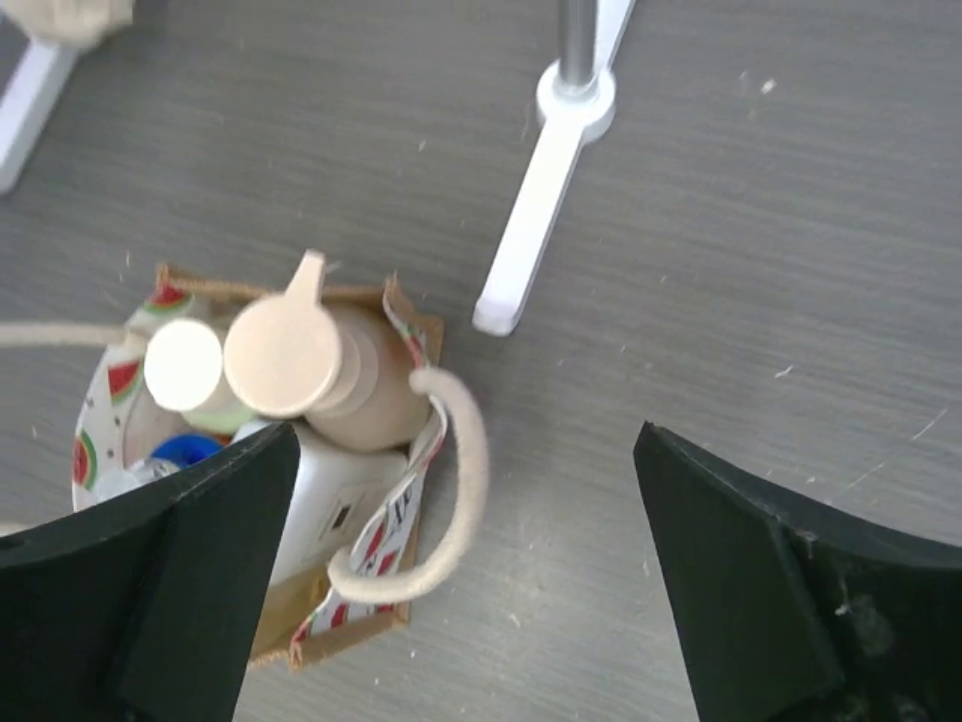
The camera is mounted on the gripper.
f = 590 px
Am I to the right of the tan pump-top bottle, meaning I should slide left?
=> Yes.
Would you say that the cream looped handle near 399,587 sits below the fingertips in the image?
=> Yes.
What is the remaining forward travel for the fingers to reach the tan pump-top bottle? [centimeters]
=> Around 6.4 cm.
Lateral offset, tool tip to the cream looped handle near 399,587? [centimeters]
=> Left 2.4 cm.
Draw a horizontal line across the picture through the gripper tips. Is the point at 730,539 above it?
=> No.
